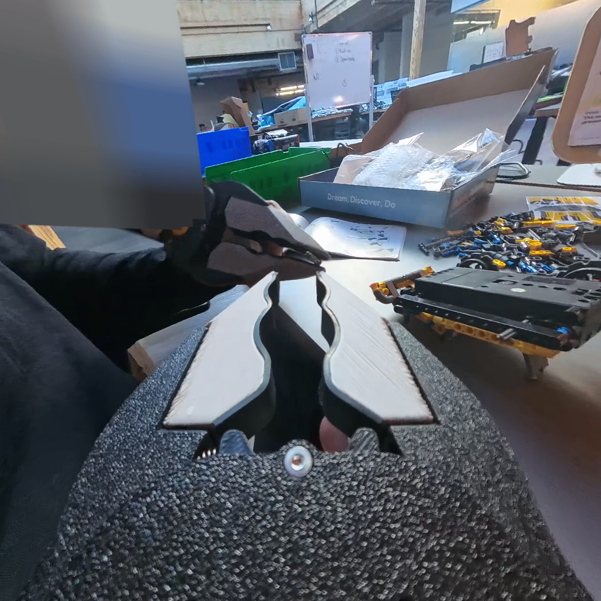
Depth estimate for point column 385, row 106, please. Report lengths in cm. 440.4 centimeters
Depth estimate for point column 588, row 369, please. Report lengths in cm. 18.3 centimeters
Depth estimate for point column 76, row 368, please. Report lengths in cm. 18.6 centimeters
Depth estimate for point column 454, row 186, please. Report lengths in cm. 45.5 centimeters
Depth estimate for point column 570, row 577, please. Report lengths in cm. 4.1 centimeters
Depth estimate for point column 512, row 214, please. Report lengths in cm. 40.2 centimeters
